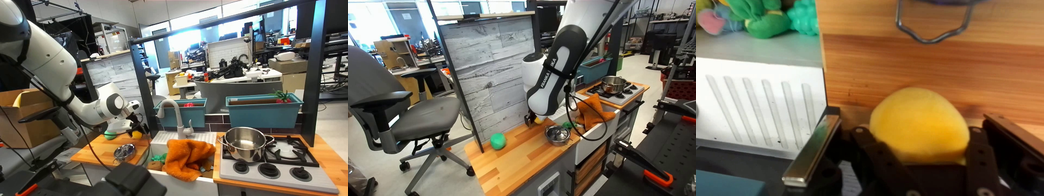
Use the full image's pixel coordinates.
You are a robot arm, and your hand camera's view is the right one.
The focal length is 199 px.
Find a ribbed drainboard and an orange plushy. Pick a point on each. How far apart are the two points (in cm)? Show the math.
Ribbed drainboard: pixel (763, 106), depth ≈ 18.5 cm
Orange plushy: pixel (920, 125), depth ≈ 11.2 cm
Difference in the image plane ≈ 12.7 cm
Depth difference = 18.5 − 11.2 = 7.3 cm
Distance = √(difference in the image plane² + depth difference²) = √(12.7² + 7.3²) = 14.6 cm
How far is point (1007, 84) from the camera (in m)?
0.134
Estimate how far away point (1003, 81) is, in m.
0.133
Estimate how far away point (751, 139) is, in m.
0.214
